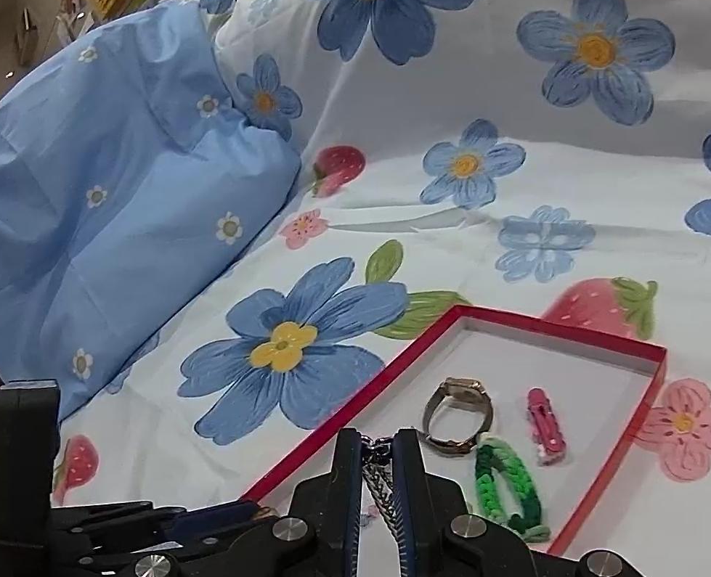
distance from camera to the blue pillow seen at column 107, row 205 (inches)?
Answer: 29.0 in
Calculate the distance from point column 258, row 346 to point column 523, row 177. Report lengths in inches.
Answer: 14.7 in
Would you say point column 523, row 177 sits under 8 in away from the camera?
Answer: no
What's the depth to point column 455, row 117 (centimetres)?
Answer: 55.9 cm
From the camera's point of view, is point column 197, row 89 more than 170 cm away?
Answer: no
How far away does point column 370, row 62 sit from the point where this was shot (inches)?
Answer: 22.9 in
